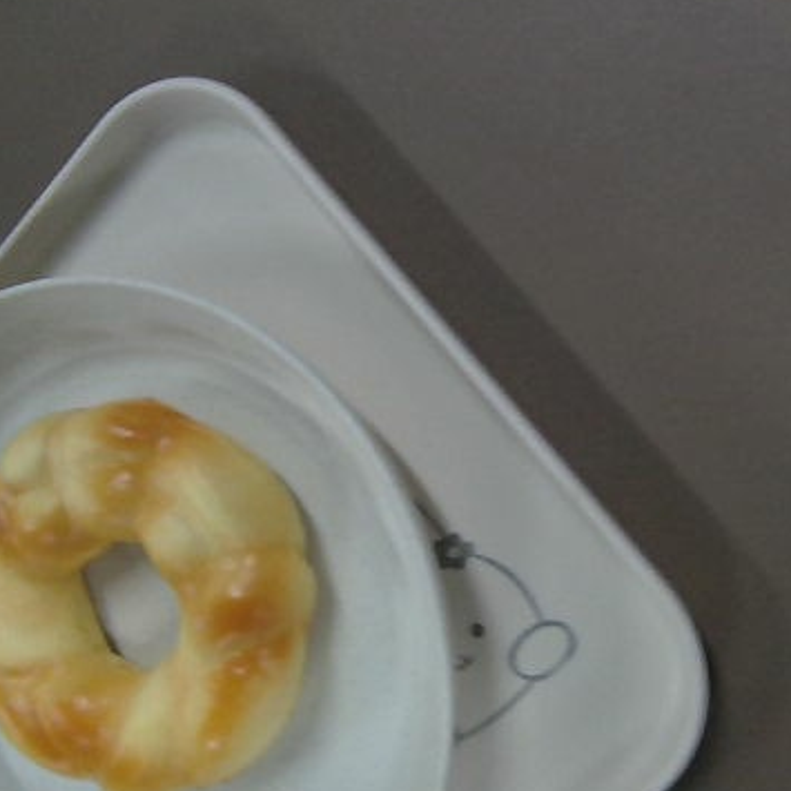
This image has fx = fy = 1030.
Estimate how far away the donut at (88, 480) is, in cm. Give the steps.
Physical size: about 10.0 cm
Edges: (62, 772), (211, 429)
Size in the image = sqrt((211 - 62)^2 + (772 - 429)^2) = 374 px
Distance from the camera = focal length * physical size / size in the image = 1030 * 10.0 / 374 = 27.5 cm
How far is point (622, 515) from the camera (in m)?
0.25
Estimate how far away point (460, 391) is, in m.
0.26
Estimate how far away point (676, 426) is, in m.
0.24
